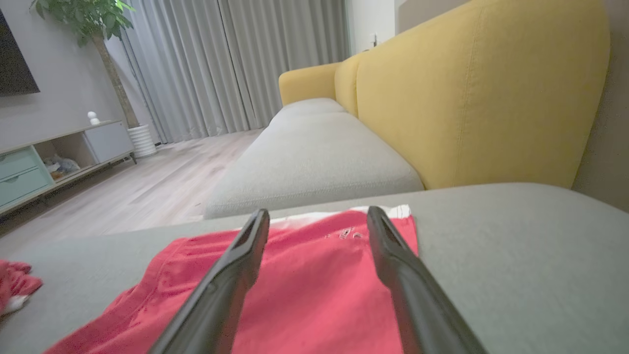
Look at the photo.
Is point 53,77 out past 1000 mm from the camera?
Yes

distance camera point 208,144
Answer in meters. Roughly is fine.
~3.05 m

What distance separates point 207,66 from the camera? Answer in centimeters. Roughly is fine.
~319 cm

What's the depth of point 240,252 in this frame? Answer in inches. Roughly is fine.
~3 in

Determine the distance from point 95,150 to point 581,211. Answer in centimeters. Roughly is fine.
~303 cm

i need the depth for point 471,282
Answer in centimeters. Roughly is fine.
~22 cm

